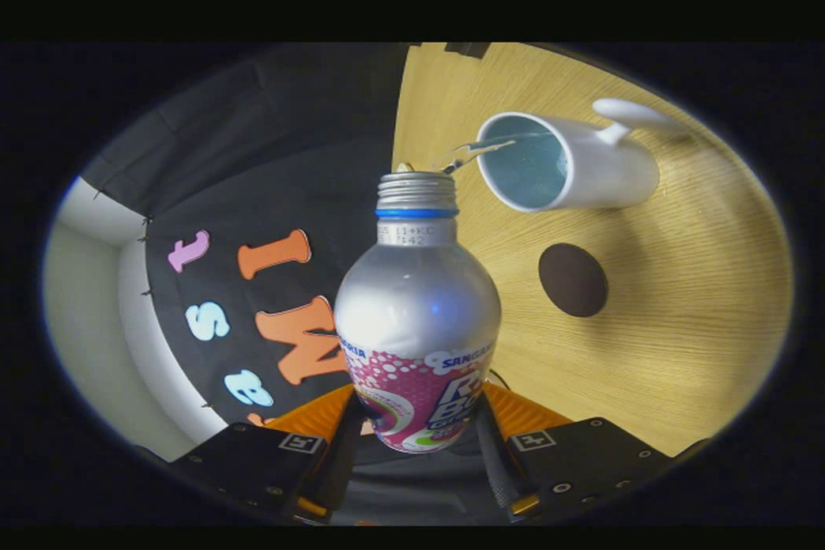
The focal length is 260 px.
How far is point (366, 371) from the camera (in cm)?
9.4
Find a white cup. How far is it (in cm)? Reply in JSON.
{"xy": [577, 168], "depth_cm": 9.1}
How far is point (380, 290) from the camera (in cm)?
8.2
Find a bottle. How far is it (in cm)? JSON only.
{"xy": [419, 303], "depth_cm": 8.0}
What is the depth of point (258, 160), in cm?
68.7
